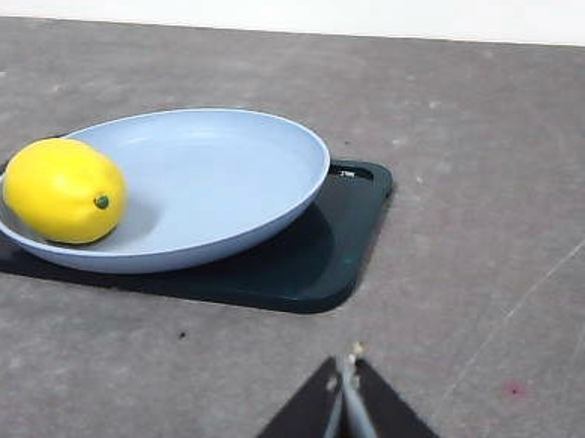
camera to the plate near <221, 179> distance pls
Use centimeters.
45
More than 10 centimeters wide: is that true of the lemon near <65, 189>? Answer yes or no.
No.
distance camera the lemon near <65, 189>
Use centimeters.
35
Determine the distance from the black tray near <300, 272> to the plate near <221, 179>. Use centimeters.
12
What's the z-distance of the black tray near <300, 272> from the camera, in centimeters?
37
